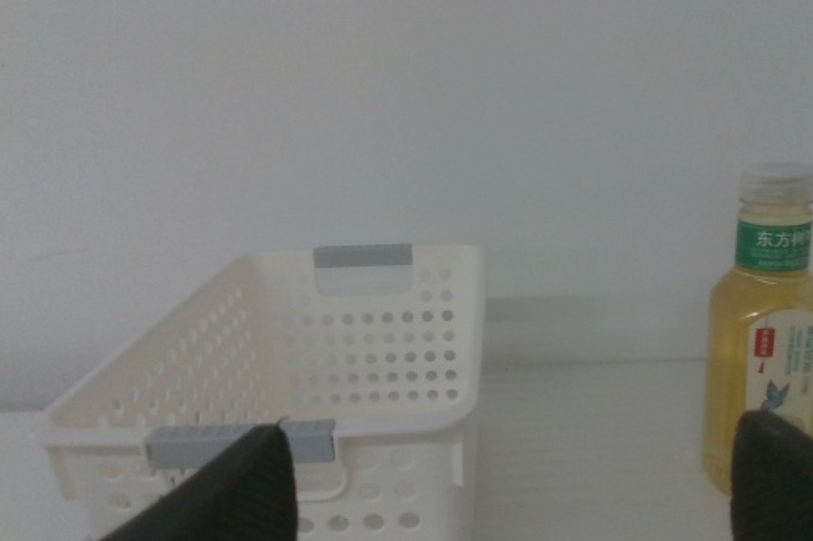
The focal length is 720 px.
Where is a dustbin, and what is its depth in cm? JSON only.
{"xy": [285, 383], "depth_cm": 54.7}
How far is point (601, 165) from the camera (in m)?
0.596
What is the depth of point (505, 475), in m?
0.490
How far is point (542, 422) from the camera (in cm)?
55.6
